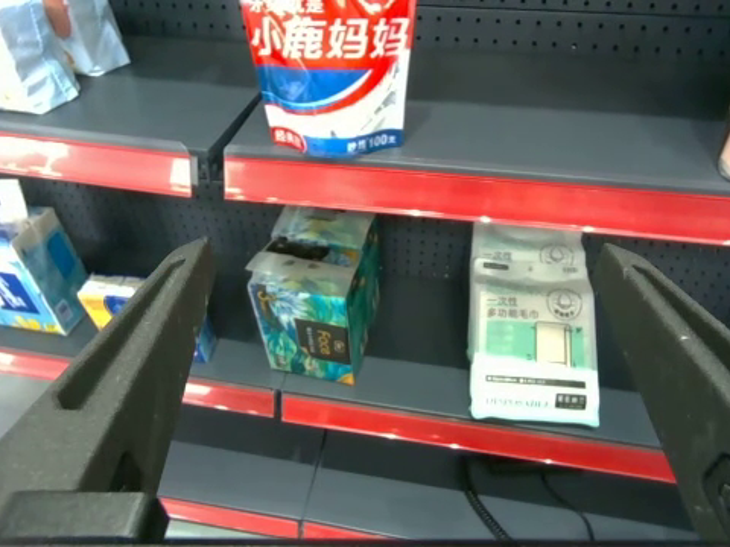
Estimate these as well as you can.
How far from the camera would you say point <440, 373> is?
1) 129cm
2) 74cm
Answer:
2
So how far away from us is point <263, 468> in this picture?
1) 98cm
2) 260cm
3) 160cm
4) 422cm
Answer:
1
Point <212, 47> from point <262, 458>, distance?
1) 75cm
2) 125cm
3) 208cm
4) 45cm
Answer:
1
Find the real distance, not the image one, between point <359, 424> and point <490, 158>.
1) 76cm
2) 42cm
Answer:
2
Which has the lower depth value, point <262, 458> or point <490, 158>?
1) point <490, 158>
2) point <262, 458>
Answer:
1
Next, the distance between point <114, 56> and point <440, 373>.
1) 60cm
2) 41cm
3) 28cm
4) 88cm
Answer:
1
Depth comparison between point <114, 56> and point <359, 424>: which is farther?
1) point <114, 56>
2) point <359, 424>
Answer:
2
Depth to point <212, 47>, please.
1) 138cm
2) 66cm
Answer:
2
